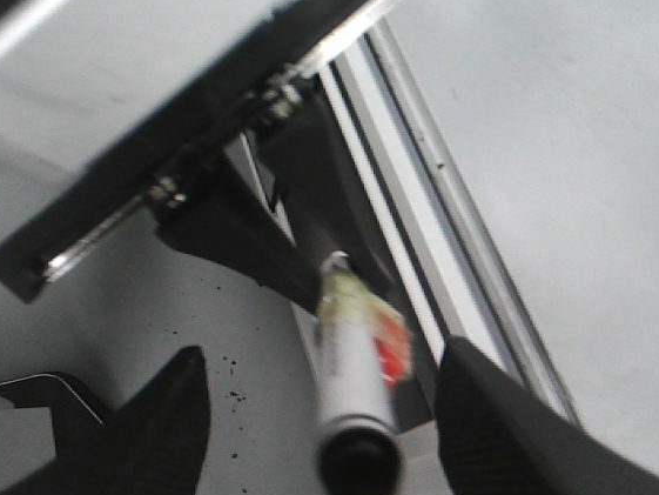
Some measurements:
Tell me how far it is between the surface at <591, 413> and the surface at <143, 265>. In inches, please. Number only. 39.4
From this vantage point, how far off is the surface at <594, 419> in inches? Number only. 9.6
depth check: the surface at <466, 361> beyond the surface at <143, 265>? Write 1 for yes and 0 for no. 0
